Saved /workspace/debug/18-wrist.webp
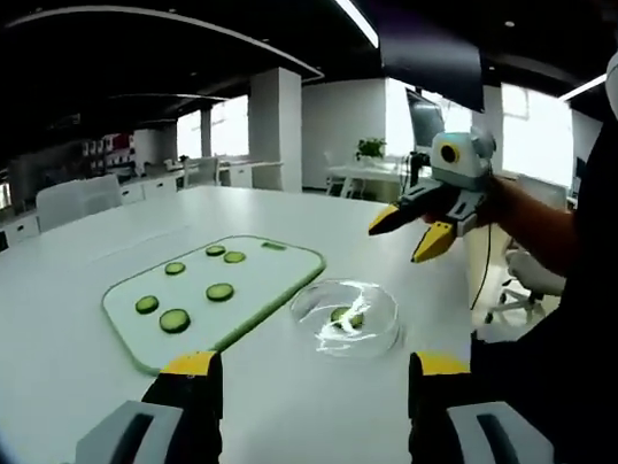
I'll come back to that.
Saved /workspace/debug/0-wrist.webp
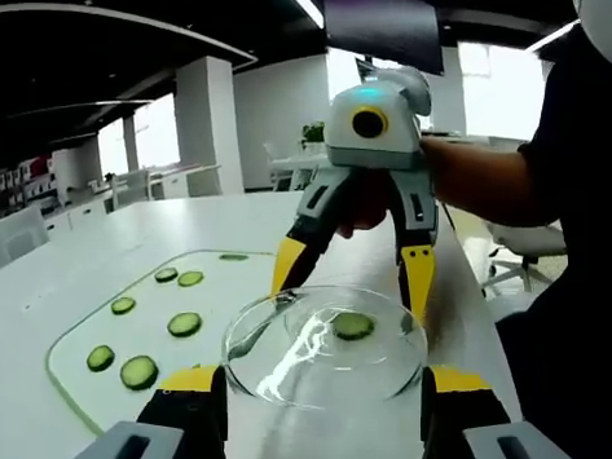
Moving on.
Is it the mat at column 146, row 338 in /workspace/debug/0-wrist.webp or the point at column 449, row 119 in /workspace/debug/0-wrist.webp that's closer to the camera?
mat at column 146, row 338 in /workspace/debug/0-wrist.webp
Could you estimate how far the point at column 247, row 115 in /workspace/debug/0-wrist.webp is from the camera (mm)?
5067
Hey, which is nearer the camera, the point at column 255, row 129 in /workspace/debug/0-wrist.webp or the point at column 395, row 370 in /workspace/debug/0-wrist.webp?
point at column 395, row 370 in /workspace/debug/0-wrist.webp
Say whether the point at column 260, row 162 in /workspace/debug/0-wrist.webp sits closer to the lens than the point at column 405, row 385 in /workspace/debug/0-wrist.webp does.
No
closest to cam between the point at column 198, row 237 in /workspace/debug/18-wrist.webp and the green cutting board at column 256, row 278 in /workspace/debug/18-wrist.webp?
green cutting board at column 256, row 278 in /workspace/debug/18-wrist.webp
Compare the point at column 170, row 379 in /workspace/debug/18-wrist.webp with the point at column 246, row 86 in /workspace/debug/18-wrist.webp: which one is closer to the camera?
point at column 170, row 379 in /workspace/debug/18-wrist.webp
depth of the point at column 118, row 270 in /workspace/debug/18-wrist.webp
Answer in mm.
301
